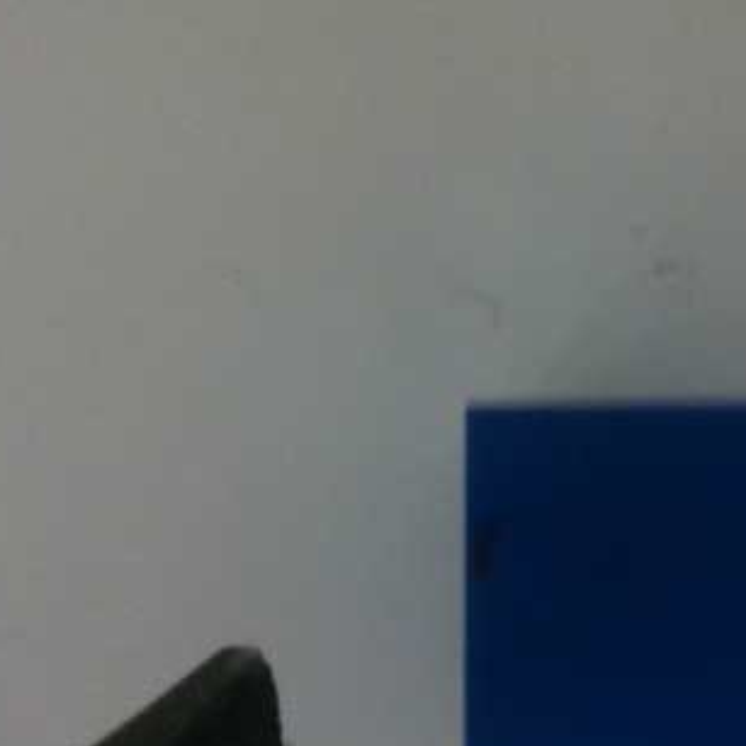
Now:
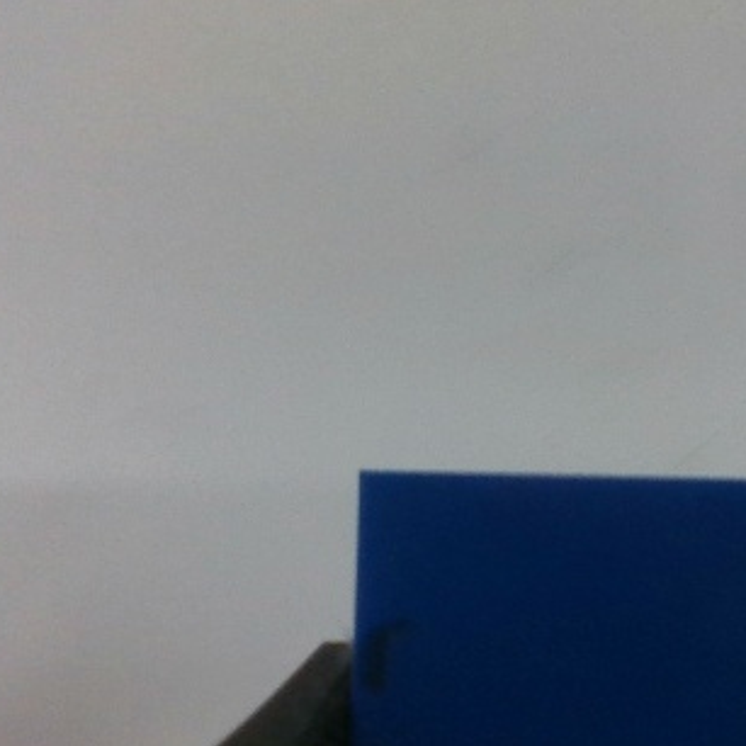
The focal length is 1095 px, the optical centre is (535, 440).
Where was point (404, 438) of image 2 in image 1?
out of view
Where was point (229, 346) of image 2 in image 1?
out of view
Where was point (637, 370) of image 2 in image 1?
out of view
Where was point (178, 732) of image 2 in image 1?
out of view
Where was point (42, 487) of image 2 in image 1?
out of view
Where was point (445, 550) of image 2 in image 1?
moved
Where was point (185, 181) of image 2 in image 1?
out of view
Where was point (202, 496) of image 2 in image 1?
out of view
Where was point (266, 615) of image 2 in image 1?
out of view
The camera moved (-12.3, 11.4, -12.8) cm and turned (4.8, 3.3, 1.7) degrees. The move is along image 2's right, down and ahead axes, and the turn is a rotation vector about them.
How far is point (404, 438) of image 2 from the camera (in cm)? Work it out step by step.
Match in image 1: out of view, so can't triangulate
Depth by eye ≈ 28.2 cm
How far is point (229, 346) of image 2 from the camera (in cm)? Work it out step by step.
Match in image 1: out of view, so can't triangulate
Depth by eye ≈ 28.5 cm
